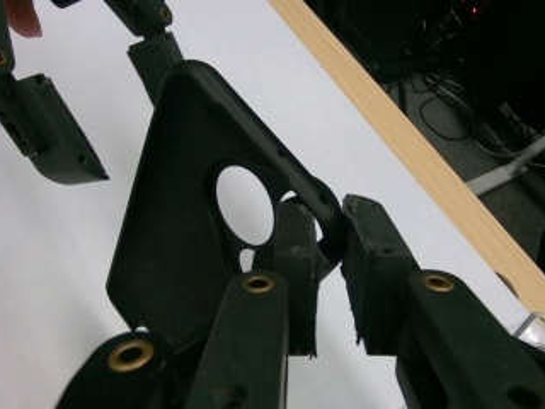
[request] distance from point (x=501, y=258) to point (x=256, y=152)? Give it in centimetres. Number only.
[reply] 42.3
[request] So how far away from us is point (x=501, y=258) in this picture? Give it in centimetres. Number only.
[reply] 41.2
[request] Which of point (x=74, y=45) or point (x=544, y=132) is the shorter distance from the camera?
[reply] point (x=74, y=45)
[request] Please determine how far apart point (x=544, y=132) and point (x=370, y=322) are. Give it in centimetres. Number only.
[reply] 188.6
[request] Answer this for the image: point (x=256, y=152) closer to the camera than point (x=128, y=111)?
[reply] yes
